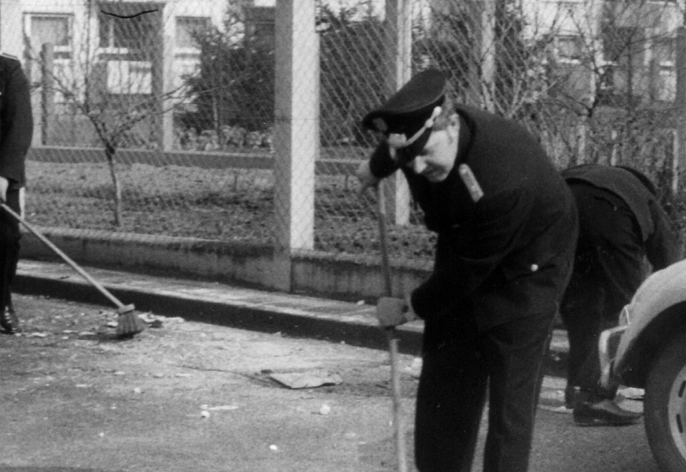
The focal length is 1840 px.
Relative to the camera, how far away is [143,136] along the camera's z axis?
16.3 m

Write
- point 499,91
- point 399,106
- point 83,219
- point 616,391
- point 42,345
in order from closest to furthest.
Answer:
point 399,106 → point 616,391 → point 42,345 → point 499,91 → point 83,219

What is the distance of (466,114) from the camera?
593 centimetres

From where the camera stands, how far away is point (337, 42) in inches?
515

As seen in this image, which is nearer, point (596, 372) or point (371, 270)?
point (596, 372)

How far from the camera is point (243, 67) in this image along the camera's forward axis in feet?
51.5

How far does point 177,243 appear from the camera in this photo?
13343 millimetres

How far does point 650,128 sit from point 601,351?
4451 mm

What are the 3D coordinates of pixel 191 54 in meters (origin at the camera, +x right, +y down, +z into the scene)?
(-1.33, -1.59, 16.19)

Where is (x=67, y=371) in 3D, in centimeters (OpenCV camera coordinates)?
(-151, 74, 1002)

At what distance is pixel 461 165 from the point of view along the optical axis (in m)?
5.81

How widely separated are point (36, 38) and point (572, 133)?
742 cm

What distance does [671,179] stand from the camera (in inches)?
466

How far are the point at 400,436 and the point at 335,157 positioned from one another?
7011 mm

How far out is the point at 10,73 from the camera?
1112 cm

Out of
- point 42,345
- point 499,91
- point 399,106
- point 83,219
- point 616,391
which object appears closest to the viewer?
point 399,106

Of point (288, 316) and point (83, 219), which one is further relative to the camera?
point (83, 219)

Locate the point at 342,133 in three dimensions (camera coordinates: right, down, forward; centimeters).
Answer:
(-1, -72, 1297)

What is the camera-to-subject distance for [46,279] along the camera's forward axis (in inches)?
520

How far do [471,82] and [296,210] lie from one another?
1.53 meters

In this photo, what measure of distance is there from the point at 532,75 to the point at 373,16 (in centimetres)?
150

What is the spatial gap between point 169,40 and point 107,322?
4.91 meters

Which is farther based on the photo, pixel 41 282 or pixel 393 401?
pixel 41 282
